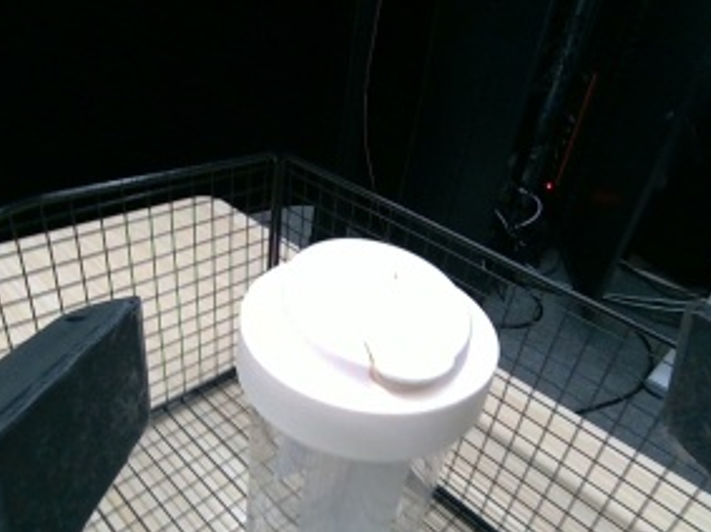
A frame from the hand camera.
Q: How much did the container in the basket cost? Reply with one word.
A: Unknown
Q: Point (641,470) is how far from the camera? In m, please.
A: 0.37
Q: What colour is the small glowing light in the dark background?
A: The small glowing light is red.
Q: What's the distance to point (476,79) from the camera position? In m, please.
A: 1.50
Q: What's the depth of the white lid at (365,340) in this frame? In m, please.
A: 0.15
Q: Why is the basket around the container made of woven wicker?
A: The basket isn't wicker; it is made of dark wire mesh.
